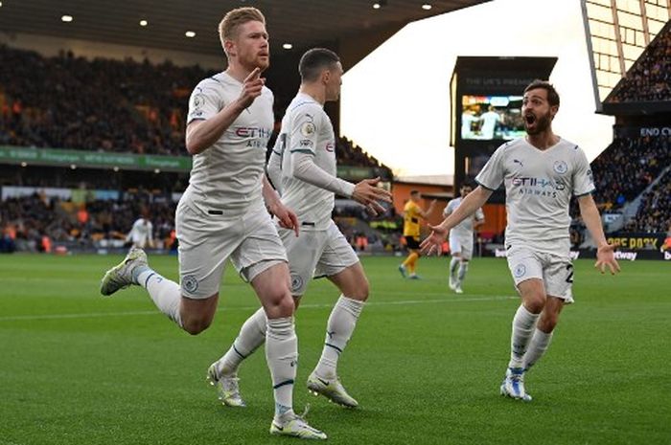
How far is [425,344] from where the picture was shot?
1182 centimetres

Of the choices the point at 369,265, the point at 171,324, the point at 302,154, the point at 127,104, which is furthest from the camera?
the point at 127,104

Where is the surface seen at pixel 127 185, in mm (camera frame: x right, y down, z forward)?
(-12336, -2212, 66875)

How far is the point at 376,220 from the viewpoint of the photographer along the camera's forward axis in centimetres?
6956

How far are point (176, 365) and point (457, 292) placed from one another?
40.0 feet

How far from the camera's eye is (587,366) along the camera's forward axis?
985cm

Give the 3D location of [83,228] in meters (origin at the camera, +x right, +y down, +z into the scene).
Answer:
(-13.11, 0.30, 58.91)

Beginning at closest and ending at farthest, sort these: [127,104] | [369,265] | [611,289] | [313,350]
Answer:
[313,350] → [611,289] → [369,265] → [127,104]

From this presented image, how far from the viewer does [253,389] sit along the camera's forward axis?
8.49 meters

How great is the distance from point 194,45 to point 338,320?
6363 centimetres

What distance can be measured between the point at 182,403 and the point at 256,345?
65 cm

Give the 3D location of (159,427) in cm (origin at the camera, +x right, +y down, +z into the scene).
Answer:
(-105, 122, 673)

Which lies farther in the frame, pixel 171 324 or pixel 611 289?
pixel 611 289

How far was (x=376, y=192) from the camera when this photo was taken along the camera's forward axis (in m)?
6.83

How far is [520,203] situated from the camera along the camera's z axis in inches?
324

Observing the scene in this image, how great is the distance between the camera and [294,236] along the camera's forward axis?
7.68 metres

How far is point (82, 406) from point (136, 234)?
30.2 meters

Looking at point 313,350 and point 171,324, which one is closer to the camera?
point 313,350

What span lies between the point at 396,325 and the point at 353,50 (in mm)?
55567

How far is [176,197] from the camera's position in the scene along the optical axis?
64.9 metres

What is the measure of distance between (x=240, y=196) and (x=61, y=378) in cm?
333

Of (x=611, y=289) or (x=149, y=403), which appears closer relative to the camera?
(x=149, y=403)

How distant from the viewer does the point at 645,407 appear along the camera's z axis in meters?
7.46
